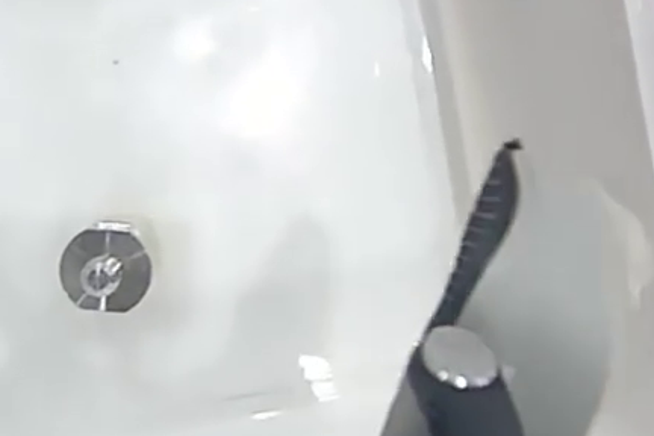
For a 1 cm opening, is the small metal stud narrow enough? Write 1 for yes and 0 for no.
0
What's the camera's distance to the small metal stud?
19.6 cm
